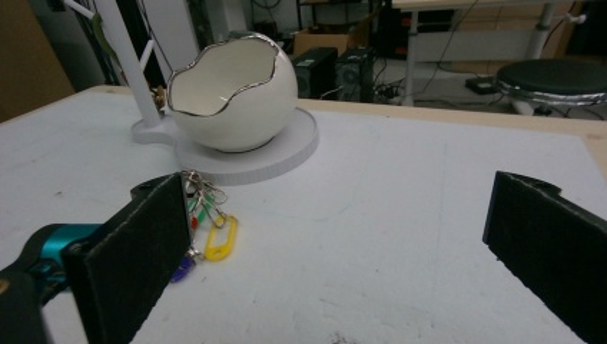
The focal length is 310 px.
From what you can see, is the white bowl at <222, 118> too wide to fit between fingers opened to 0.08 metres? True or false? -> true
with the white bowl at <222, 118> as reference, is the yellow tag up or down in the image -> down
